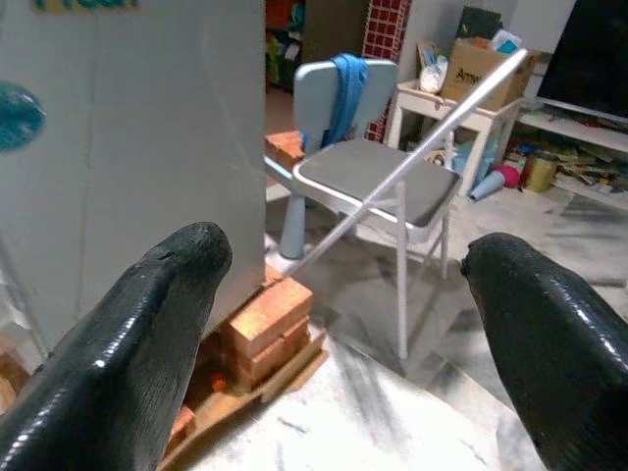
Depth-wise, the surface at (53, 218) or the surface at (588, 313): which comes first?
Answer: surface at (588, 313)
How much distance separates the camera from the surface at (288, 417)? Measure in cm. A rough figure will do. Leave out the unit.
Answer: 90
I'd like the distance from the camera to the surface at (487, 435). Measure in cm. A rough figure will do. Leave out the unit.
Answer: 90
